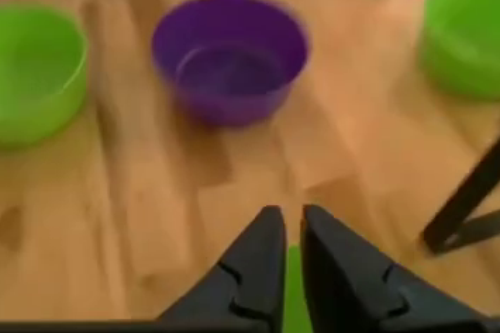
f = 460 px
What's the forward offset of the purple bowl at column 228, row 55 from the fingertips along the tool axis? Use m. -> 0.301 m
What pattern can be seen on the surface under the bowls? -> It has a light brown wood pattern of strips in varying shades.
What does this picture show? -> A blurry view past a dark gripper's fingers shows a purple bowl and green bowls on a wooden surface, with a strip of bright green visible between the fingers.
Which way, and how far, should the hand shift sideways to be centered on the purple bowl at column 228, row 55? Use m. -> 0.032 m to the left
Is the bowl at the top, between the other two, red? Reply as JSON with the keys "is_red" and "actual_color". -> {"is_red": false, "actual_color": "purple"}
